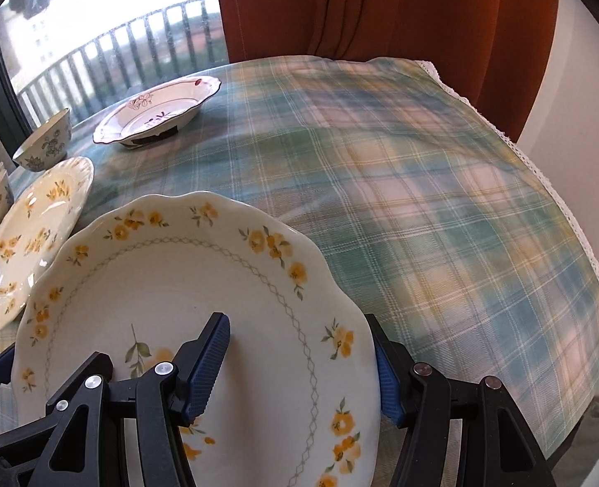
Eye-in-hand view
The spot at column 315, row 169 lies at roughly 19.6 cm from the camera.
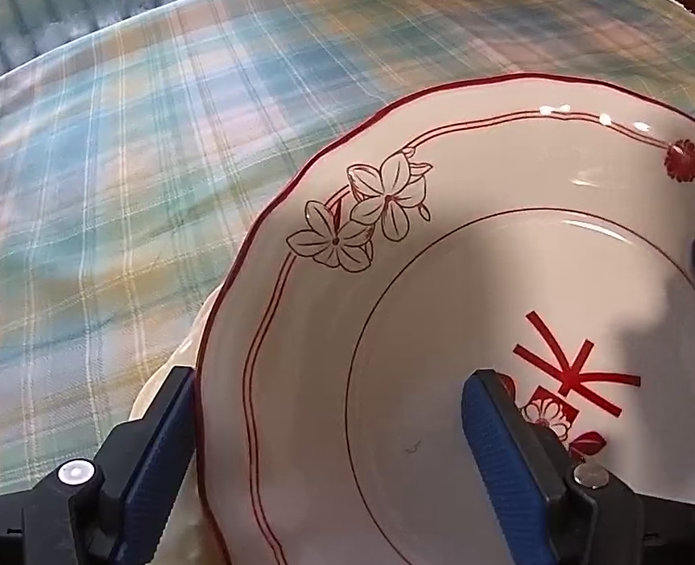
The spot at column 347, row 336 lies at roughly 11.9 cm from the camera.
